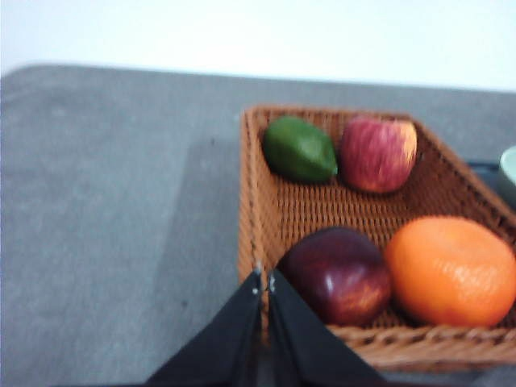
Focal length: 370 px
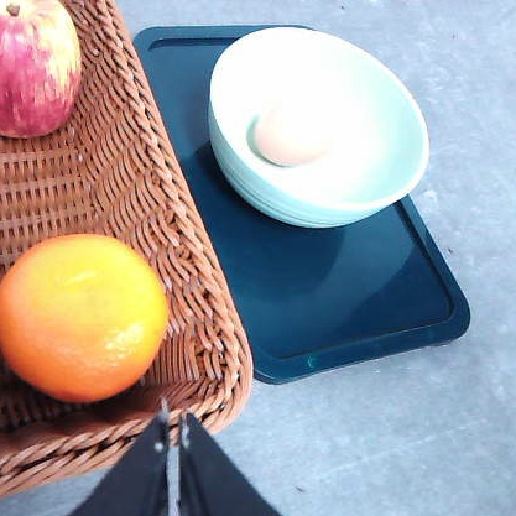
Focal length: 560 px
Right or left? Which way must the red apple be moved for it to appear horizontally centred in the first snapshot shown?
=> left
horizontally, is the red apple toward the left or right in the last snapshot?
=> left
